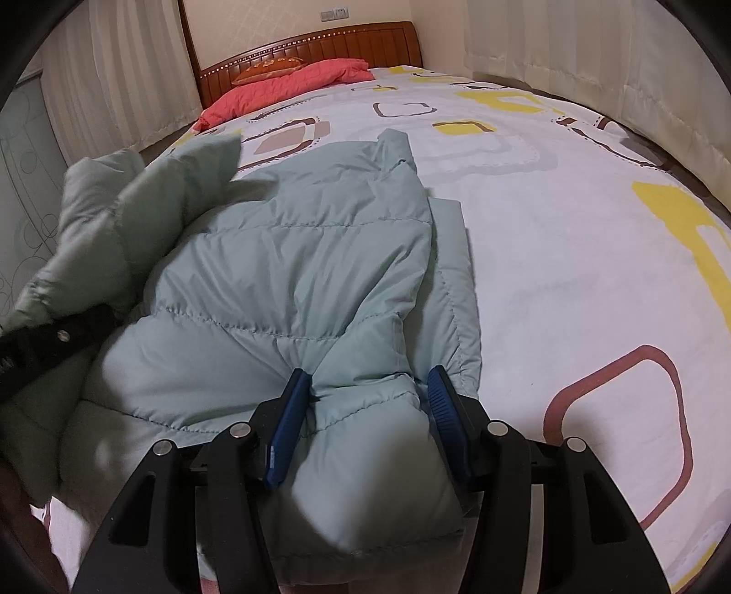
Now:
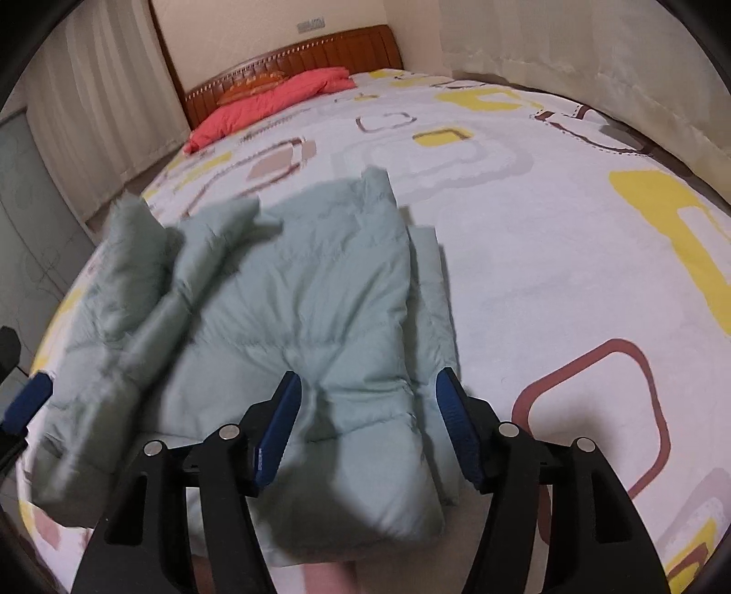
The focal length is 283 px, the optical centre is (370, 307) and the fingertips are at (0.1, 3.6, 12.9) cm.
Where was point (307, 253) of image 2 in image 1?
[309, 220]
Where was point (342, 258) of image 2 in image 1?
[351, 231]
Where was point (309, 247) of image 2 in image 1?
[312, 213]
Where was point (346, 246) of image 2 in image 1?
[357, 217]
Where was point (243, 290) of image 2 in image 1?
[228, 258]
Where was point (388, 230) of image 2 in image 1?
[407, 204]
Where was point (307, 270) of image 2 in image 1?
[307, 241]
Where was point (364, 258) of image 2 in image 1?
[377, 234]
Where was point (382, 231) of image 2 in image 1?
[399, 204]
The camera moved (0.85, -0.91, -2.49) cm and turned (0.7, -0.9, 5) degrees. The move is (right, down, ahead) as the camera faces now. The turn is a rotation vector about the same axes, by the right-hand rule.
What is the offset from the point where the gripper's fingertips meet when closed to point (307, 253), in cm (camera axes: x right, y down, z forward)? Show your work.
Same point in image 1: (309, 220)
Lens distortion: too large to triangulate
Depth ≈ 16.7 cm
Right of the camera ≈ -3.9 cm
Down from the camera ≈ -3.3 cm
Offset = (right, down, depth) - fingertips = (-3.9, -3.3, 16.7) - (0.1, 3.6, 12.9) = (-4.0, -6.9, 3.8) cm
Between the fingers? no
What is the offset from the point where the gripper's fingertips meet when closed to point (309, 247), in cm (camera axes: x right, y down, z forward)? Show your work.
Same point in image 1: (312, 213)
Lens distortion: too large to triangulate
Depth ≈ 17.0 cm
Right of the camera ≈ -3.8 cm
Down from the camera ≈ -3.8 cm
Offset = (right, down, depth) - fingertips = (-3.8, -3.8, 17.0) - (0.1, 3.6, 12.9) = (-3.9, -7.4, 4.1) cm
Between the fingers? no
